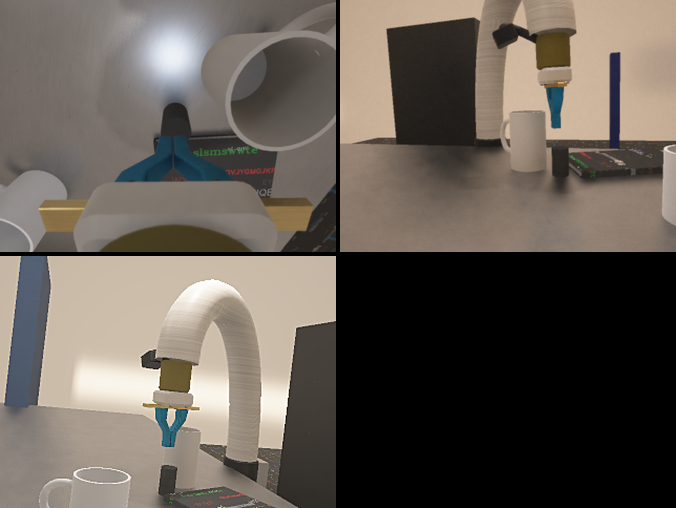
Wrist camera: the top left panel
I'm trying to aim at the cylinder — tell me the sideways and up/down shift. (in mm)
Right: 3 mm / up: 4 mm
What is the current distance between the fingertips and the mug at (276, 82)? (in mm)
114 mm
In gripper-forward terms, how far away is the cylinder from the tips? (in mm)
35 mm
